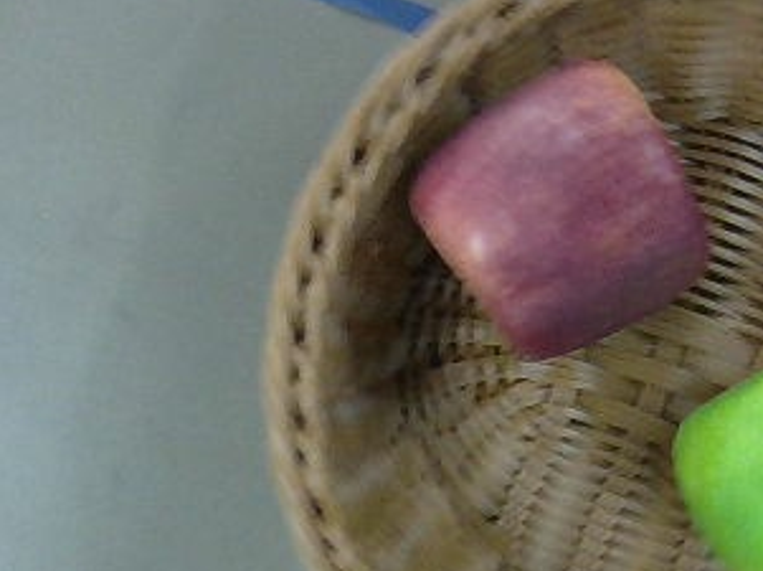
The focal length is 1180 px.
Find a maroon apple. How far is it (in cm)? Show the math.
Pixel: (558, 206)
Endpoints: (497, 105), (631, 320)
Apparent span = sqrt((631 - 497)**2 + (320 - 105)**2) = 253 px
Physical span ~ 6.8 cm
Distance = focal length * physical span / apparent span = 1180 * 6.8 / 253 = 31.7 cm
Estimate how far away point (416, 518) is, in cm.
37.6
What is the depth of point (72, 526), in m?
0.411
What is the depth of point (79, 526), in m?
0.411
